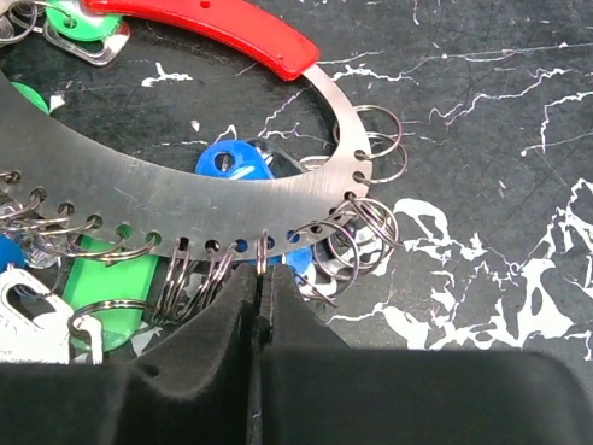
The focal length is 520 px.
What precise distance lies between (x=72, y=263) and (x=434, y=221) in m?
0.116

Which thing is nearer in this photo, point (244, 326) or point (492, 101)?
point (244, 326)

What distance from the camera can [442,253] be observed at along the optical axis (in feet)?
0.583

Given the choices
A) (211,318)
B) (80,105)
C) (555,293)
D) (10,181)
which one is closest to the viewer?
(211,318)

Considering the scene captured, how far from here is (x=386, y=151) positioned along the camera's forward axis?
18.3cm

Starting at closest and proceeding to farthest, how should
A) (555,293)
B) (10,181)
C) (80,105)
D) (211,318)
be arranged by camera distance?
(211,318) < (10,181) < (80,105) < (555,293)

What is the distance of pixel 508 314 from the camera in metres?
0.178

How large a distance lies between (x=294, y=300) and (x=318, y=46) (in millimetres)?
111

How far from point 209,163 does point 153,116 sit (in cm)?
2.6

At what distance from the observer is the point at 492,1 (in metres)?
0.215

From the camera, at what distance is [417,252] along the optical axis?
0.575 ft

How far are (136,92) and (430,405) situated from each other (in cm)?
15.5

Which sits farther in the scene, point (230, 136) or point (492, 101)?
point (492, 101)

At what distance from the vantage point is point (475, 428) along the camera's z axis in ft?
0.102

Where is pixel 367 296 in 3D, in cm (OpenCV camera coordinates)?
(2.2, 2.3, 16.6)

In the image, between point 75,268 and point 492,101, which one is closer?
point 75,268

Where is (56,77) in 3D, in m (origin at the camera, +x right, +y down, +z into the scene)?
(-0.075, -0.045, 0.160)

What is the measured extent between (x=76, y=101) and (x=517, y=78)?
0.540ft

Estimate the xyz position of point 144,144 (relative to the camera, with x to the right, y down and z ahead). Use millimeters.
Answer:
(-48, -24, 162)

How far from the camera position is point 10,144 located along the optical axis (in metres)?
0.138

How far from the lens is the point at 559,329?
18.1 cm

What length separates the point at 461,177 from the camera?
0.616 ft

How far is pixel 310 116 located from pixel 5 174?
3.76 inches
